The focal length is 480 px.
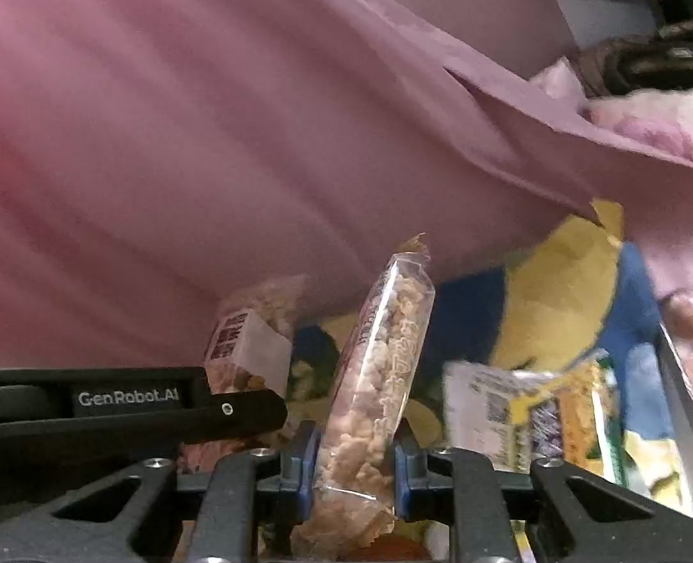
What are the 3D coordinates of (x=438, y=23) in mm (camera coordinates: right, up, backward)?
(103, 297, -486)

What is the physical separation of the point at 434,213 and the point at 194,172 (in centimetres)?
18.0

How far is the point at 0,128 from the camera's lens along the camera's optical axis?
0.286 m

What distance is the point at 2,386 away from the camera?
95mm

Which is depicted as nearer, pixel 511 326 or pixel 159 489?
pixel 159 489

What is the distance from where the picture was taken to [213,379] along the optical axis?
22.5 cm

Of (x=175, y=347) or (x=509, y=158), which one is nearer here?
(x=509, y=158)

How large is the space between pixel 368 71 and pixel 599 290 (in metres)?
0.202

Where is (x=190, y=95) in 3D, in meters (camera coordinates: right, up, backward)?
(-0.115, 0.139, -0.324)

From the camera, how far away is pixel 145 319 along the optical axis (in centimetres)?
40.7

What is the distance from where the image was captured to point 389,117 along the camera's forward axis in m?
0.324

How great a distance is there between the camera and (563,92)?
0.322 meters

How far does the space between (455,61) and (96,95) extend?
0.255m

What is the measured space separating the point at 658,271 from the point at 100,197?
1.226 ft

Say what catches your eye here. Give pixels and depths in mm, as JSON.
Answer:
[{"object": "yellow-green wrapped packet", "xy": [534, 413], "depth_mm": 201}, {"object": "nut bar", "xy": [252, 343], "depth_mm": 233}]

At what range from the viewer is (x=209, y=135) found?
333 millimetres

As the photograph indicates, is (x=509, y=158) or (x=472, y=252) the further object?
(x=472, y=252)

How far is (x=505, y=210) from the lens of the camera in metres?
0.334
